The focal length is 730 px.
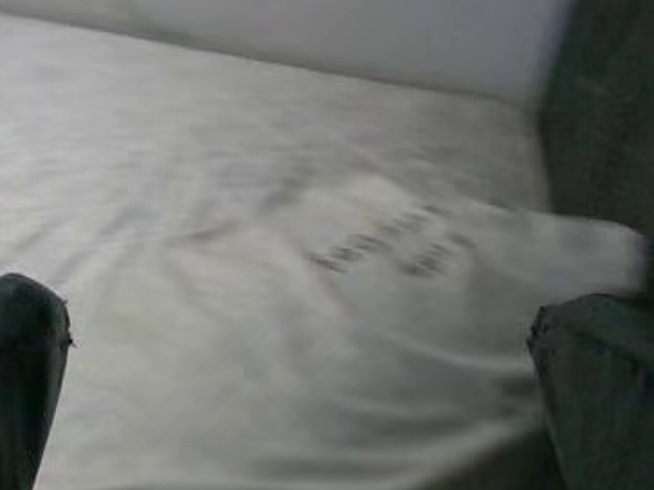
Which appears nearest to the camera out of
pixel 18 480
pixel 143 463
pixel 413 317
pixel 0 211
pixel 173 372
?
pixel 18 480

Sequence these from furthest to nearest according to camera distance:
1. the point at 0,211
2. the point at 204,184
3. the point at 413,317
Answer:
the point at 204,184 → the point at 0,211 → the point at 413,317

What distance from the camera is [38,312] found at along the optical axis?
8.7 centimetres

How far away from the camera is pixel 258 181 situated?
38.57 inches

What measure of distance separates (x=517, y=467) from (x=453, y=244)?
162 millimetres

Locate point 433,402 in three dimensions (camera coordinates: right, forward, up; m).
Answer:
(0.059, 0.415, -0.088)

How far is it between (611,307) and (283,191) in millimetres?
875

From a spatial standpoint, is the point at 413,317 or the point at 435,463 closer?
the point at 435,463

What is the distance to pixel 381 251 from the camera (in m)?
0.516

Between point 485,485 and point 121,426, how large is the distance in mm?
207

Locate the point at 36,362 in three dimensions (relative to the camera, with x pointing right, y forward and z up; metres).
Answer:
(-0.035, 0.085, -0.014)

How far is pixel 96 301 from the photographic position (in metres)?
0.465

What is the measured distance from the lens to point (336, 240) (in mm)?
526

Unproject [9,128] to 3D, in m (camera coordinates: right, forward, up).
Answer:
(-0.454, 1.019, 0.168)

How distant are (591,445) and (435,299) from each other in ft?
1.270

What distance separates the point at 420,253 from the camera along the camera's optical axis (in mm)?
520

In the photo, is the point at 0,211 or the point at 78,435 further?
the point at 0,211

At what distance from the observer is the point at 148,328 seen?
0.421 meters

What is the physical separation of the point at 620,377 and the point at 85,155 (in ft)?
3.186

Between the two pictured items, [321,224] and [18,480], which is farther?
[321,224]

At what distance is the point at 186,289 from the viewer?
1.520ft

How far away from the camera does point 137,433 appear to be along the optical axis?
0.344m

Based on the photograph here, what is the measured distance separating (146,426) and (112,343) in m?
0.077
